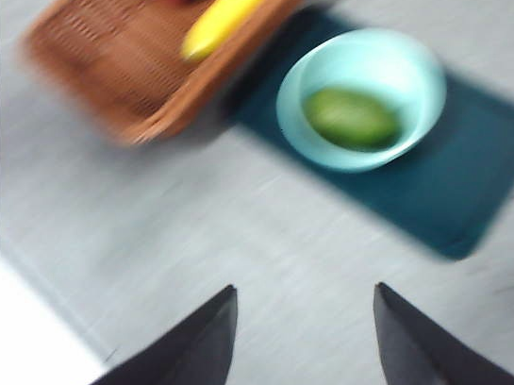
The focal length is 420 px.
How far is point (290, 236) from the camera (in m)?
0.375
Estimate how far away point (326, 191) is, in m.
0.384
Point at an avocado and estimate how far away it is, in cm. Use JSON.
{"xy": [352, 118], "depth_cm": 34.6}
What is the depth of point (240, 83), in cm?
43.1
